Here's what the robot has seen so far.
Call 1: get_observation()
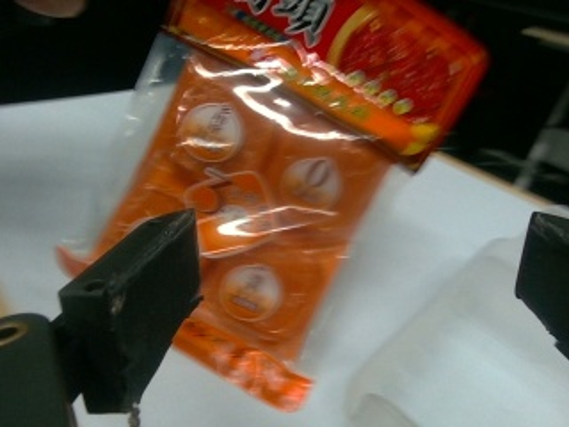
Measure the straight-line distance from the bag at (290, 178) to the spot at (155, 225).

The distance is about 5.8 in.

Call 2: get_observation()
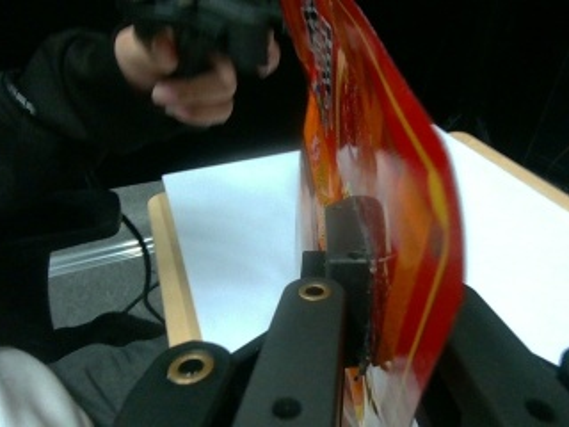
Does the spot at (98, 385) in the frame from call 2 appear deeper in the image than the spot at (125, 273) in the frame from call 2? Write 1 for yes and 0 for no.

0

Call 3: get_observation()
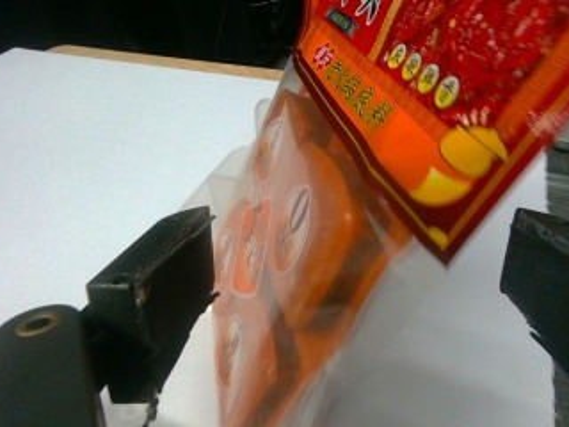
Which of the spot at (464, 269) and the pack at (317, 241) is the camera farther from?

My answer is the spot at (464, 269).

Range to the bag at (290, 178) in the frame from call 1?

Maybe 9.0 in.

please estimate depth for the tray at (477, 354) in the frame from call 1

The tray at (477, 354) in the frame from call 1 sits about 10.6 in away.

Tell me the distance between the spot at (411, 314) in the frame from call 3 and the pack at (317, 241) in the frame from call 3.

Around 6.3 in.

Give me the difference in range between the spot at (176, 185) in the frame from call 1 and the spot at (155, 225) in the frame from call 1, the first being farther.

6.2 in.

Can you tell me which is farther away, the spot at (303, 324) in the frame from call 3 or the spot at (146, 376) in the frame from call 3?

I'd go with the spot at (303, 324) in the frame from call 3.

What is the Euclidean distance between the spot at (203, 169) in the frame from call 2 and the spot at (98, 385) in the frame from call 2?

Around 13.3 in.

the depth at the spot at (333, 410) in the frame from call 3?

Looks like 8.9 in.

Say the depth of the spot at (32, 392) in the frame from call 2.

Estimated at 13.6 in.

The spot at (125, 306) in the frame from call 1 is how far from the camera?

About 2.6 in from the camera.

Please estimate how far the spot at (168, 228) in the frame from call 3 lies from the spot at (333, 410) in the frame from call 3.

~7.6 in

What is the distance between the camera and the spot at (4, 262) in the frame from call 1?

I'd say 12.1 in.

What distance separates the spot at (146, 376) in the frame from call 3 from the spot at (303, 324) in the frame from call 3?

About 3.3 in, straight-line.

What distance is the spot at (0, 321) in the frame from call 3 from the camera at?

11.6 in.

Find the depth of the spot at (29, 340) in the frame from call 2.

16.7 in or so.

